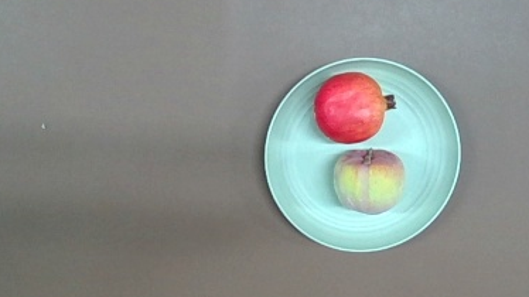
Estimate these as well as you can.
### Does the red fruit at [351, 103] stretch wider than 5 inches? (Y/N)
N

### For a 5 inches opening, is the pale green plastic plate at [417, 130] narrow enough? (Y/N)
N

